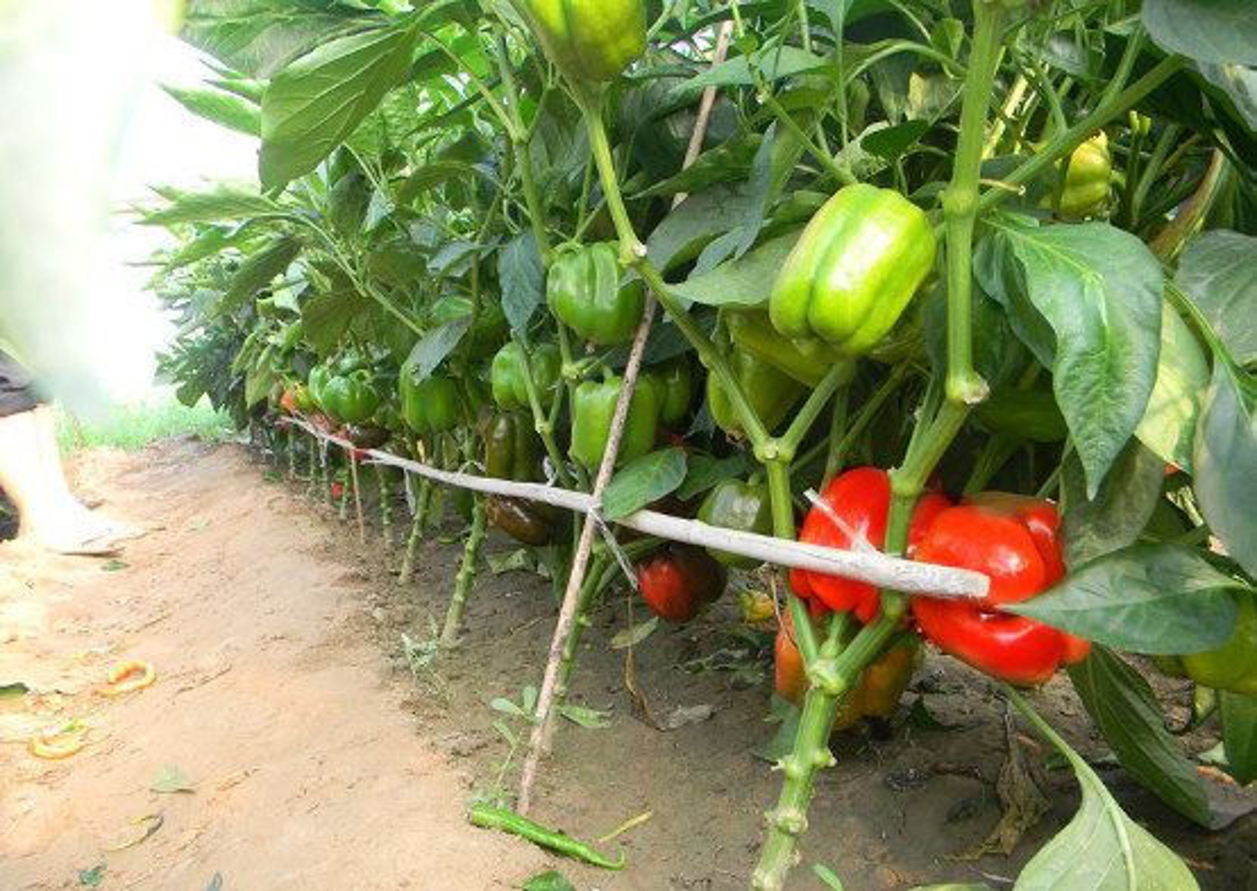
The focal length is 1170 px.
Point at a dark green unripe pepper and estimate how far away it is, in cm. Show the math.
Location: (851, 273)
Opposite edges: (797, 345), (908, 202)
Size in the image = sqrt((908 - 797)**2 + (345 - 202)**2) = 181 px
Real size ~ 8.5 cm
Distance = focal length * real size / size in the image = 1170 * 8.5 / 181 = 54.9 cm
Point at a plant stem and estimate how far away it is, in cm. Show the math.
Location: (466, 572)
Opposite edges: (448, 642), (484, 495)
Size in the image = sqrt((484 - 448)**2 + (642 - 495)**2) = 151 px
Real size ~ 16.3 cm
Distance = focal length * real size / size in the image = 1170 * 16.3 / 151 = 126.3 cm
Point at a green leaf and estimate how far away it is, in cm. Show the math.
Location: (1087, 327)
Opposite edges: (1060, 225), (1094, 495)
Size in the image = sqrt((1094 - 1060)**2 + (495 - 225)**2) = 272 px
Real size ~ 11.2 cm
Distance = focal length * real size / size in the image = 1170 * 11.2 / 272 = 48.2 cm
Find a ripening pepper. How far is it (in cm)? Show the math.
Location: (1013, 579)
Opposite edges: (983, 493), (1015, 683)
Size in the image = sqrt((1015 - 983)**2 + (683 - 493)**2) = 193 px
Real size ~ 9.5 cm
Distance = focal length * real size / size in the image = 1170 * 9.5 / 193 = 57.6 cm
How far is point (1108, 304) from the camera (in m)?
0.482
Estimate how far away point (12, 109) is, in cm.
20.2
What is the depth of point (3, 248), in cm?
20.7
